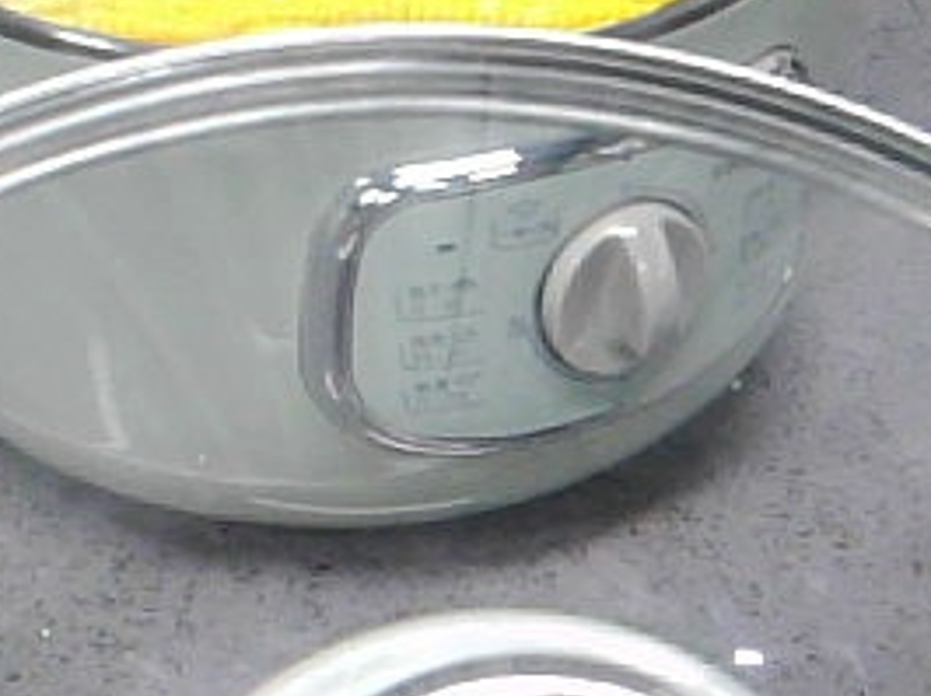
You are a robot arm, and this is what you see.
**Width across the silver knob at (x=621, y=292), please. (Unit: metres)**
around 0.039 metres

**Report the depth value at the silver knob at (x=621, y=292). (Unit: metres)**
around 0.346 metres

